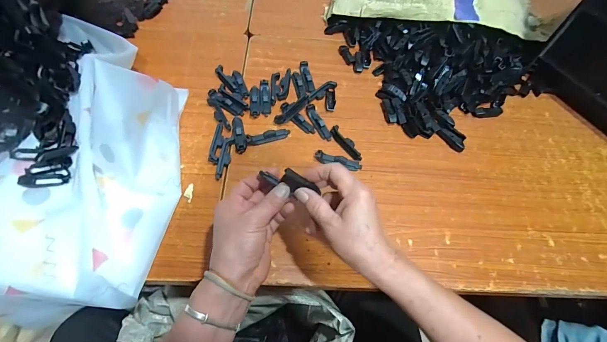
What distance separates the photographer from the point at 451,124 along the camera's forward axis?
535 mm

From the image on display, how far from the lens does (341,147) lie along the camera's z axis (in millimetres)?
506

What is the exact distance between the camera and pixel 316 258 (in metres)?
0.416

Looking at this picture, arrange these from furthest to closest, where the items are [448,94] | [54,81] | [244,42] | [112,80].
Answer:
[244,42]
[448,94]
[54,81]
[112,80]

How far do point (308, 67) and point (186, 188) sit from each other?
32.7cm

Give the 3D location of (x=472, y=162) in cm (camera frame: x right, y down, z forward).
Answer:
(28.7, -1.4, 51.1)

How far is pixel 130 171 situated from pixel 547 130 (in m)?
0.709

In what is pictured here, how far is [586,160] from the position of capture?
0.526 meters

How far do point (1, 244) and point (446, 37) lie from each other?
779 millimetres

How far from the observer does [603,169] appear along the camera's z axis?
0.521m

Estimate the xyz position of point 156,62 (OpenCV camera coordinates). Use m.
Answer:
(-0.283, -0.210, 0.579)

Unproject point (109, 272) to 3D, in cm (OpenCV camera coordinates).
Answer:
(-24.2, 12.7, 37.5)

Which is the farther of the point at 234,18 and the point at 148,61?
the point at 234,18

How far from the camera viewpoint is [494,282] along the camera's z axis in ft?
1.355

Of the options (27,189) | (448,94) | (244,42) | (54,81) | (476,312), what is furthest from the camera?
(244,42)

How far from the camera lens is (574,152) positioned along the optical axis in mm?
533

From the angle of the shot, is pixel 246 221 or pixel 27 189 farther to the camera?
pixel 27 189

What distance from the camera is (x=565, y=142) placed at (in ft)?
1.788

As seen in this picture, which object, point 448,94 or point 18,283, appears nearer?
point 18,283

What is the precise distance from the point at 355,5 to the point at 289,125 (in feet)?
1.005

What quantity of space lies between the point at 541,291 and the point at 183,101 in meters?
0.631

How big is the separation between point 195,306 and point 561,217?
539mm

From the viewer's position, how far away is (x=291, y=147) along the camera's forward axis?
0.507 m
